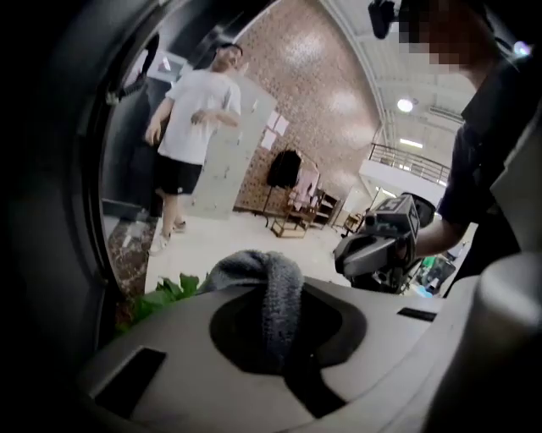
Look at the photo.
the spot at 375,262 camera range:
14 centimetres.
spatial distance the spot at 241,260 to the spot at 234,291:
3 centimetres.
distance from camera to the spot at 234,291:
8 centimetres.
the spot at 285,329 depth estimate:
7 centimetres.
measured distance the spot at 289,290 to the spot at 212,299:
5 centimetres.
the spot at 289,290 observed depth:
9 centimetres.
